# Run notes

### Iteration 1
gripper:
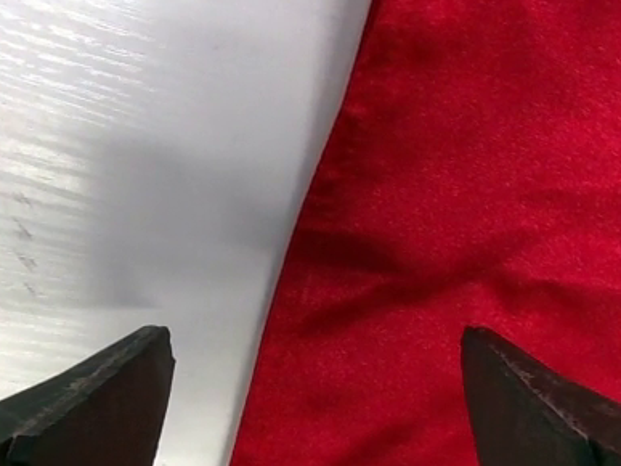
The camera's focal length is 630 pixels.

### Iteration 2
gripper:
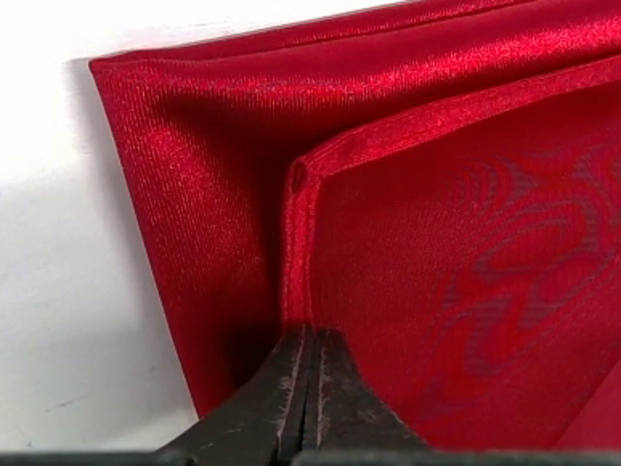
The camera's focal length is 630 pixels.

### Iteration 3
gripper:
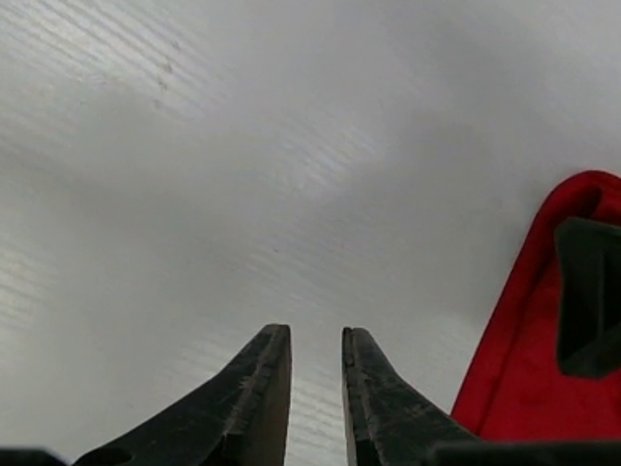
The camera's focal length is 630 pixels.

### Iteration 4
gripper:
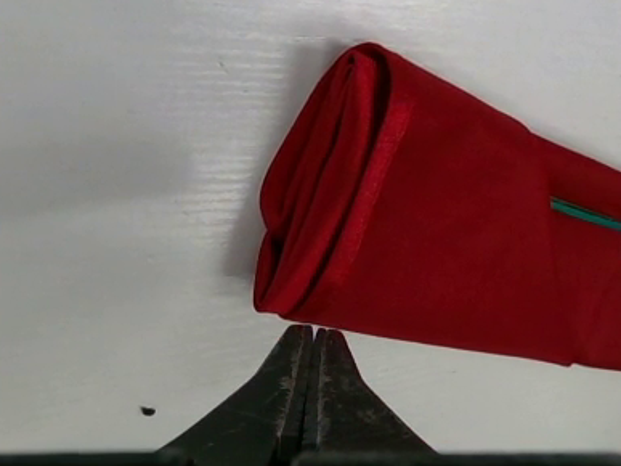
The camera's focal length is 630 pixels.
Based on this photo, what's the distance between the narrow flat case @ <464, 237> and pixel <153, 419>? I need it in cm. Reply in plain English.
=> It comes to 12.2 cm.
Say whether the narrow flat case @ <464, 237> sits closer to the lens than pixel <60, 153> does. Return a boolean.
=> False
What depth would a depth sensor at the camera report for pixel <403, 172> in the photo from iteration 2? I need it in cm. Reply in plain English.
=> Roughly 14.3 cm from the viewpoint.
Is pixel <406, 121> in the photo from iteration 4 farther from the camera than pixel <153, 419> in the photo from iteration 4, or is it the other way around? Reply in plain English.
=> It's pixel <153, 419> in the photo from iteration 4.
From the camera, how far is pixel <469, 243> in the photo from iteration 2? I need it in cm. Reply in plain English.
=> The depth is 16.2 cm.
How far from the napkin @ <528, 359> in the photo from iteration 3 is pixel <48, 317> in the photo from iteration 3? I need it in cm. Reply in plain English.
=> That's roughly 23.4 cm.
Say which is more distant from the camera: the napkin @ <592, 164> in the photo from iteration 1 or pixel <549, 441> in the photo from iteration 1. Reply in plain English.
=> That's the napkin @ <592, 164> in the photo from iteration 1.
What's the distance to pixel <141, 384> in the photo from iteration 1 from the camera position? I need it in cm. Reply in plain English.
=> Roughly 11.9 cm from the viewpoint.
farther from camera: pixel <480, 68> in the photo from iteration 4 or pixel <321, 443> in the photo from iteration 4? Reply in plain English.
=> Looks like pixel <480, 68> in the photo from iteration 4.
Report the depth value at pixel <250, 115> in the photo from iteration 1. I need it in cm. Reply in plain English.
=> The depth is 14.8 cm.
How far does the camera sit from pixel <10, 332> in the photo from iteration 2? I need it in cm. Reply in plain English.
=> Its depth is about 12.0 cm.
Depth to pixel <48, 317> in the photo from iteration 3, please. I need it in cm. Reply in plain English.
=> Maybe 25.4 cm.
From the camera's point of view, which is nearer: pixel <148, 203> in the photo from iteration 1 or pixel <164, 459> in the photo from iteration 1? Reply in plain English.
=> Pretty sure it's pixel <148, 203> in the photo from iteration 1.
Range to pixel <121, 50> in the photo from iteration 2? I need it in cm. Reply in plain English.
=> Its depth is about 11.0 cm.
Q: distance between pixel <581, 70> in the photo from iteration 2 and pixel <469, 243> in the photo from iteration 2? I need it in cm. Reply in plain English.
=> I get 5.0 cm.
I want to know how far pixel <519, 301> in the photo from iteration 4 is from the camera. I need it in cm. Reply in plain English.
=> The camera is 23.9 cm from pixel <519, 301> in the photo from iteration 4.
